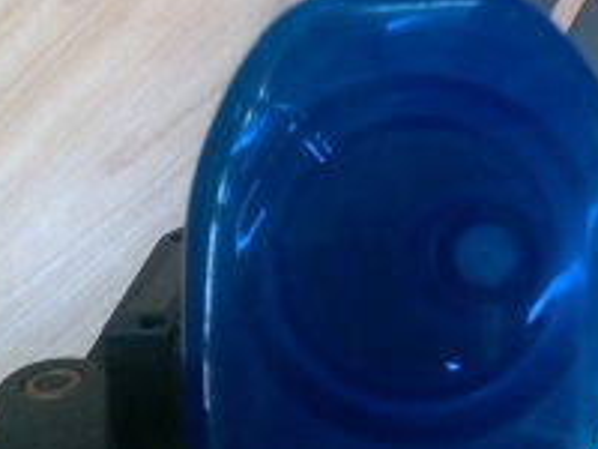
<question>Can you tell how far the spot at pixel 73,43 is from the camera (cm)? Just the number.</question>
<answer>22.8</answer>
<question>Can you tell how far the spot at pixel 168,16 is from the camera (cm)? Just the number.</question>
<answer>22.7</answer>
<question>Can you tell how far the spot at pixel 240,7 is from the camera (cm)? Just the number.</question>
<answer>22.5</answer>
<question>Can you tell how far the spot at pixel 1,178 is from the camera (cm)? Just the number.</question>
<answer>22.3</answer>
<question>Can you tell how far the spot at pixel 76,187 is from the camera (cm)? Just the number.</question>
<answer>22.1</answer>
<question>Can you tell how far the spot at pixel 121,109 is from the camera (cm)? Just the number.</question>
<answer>22.3</answer>
